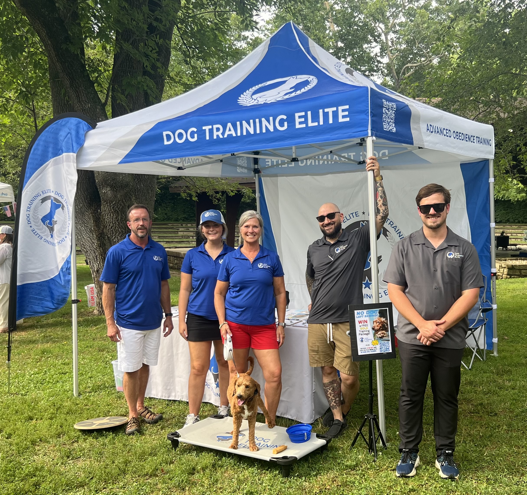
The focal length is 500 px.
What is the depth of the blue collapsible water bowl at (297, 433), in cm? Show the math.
Endpoints: (286, 431), (311, 431)
True size ≈ 17.2 cm
Apparent size = 311 - 286 = 25 px
Depth = focal length * true size / apparent size = 500 * 17.2 / 25 = 344.0 cm
